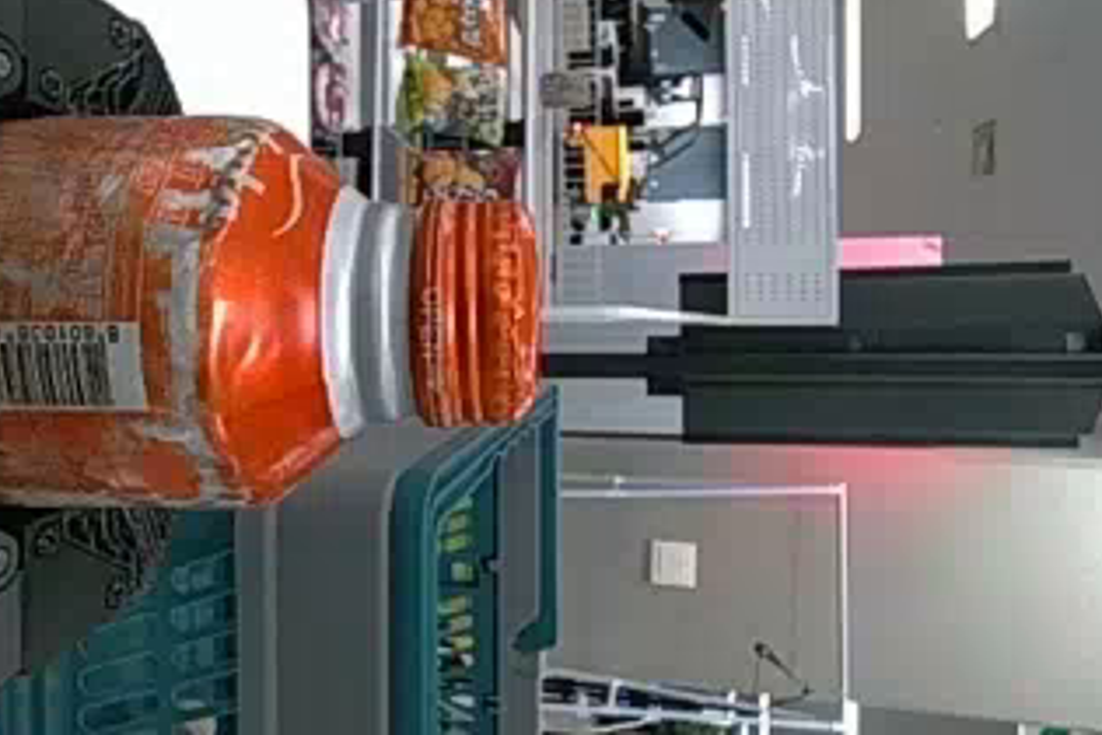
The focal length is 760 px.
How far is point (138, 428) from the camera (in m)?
0.116
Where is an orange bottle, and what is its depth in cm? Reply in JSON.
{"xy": [141, 313], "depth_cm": 11.1}
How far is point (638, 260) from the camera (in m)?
2.145
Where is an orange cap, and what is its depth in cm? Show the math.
Location: (474, 306)
Opposite edges: (475, 204), (475, 425)
Span in the image = 425 − 204 = 221 px
Real span ≈ 3.8 cm
Depth = focal length × real span ÷ span in the image = 760 × 3.8 ÷ 221 = 13.1 cm
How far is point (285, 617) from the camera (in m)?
0.223
